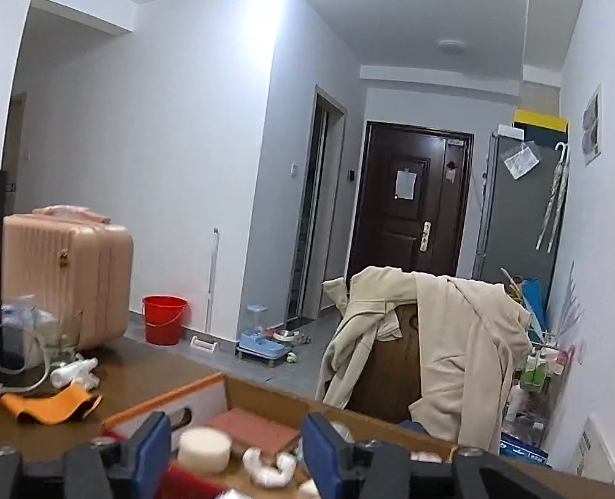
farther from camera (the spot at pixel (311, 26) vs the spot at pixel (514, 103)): the spot at pixel (514, 103)
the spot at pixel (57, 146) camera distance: 3.69 m
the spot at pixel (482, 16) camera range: 2.96 m
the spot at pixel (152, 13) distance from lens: 3.29 m
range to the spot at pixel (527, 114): 2.89 m
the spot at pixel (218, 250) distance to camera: 3.11 m
